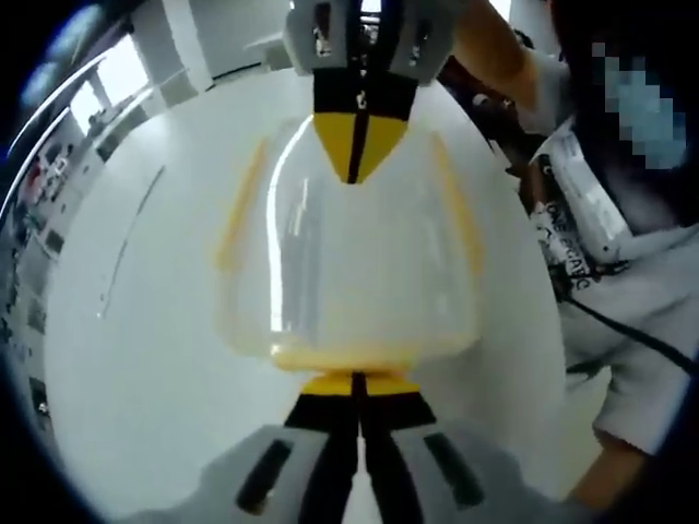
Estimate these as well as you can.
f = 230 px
Guess how far point x=215, y=145 is from the lens.
a. 55.5 cm b. 29.8 cm
b
Point x=312, y=198 from the storage box at x=350, y=251, distance?
a. 14.2 cm b. 7.6 cm
b
Looking at this photo, would you say point x=252, y=408 is nearer to the camera than the storage box at x=350, y=251?
a. Yes b. No
a
How far is point x=448, y=364 to point x=468, y=257?
a. 9.9 cm b. 2.3 cm c. 3.8 cm d. 6.1 cm
a
Work out how far point x=542, y=264 is from the camera's viewpoint.
a. 19.3 cm b. 7.0 cm c. 4.2 cm d. 11.6 cm
a
How far off is point x=542, y=264 from point x=215, y=145?
a. 49.7 cm b. 26.7 cm
a
closer one? point x=312, y=198 / point x=448, y=364
a. point x=448, y=364 b. point x=312, y=198
a
Compute the norm of the vector from point x=252, y=408 to point x=226, y=216.
a. 29.5 cm b. 19.7 cm
b
